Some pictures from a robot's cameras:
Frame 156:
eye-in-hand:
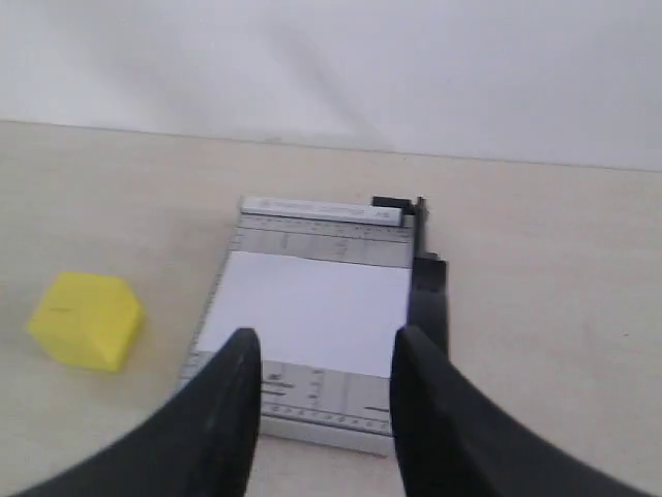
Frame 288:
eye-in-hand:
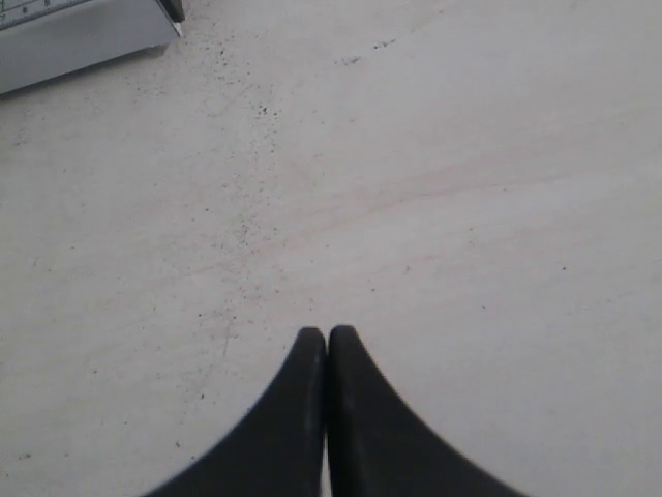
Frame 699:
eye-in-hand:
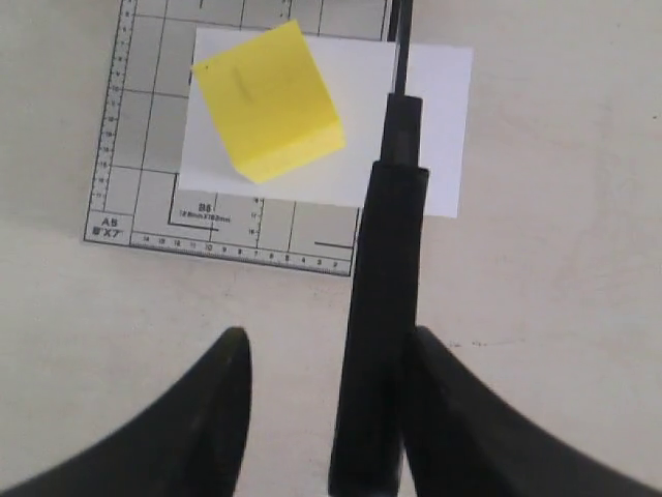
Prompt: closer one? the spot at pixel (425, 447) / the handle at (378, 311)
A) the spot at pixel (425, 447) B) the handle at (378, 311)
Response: A

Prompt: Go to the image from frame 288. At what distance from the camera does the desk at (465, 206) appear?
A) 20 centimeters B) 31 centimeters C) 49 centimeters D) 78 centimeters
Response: A

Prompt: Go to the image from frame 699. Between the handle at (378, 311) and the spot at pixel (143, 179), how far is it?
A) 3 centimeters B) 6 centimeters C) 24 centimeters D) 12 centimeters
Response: C

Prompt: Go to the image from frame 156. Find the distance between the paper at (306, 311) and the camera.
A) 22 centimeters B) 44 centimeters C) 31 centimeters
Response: B

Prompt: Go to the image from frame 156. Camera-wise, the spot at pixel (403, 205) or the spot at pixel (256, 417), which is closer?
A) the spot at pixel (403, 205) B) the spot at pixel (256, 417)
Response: B

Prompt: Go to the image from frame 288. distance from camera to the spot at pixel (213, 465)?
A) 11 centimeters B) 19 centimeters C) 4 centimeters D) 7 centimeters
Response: D

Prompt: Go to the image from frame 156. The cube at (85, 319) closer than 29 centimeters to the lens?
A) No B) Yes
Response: A

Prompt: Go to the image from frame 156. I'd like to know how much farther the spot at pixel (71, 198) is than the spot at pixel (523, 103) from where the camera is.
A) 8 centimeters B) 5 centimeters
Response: A

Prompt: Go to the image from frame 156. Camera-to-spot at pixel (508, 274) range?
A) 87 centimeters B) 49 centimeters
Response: B

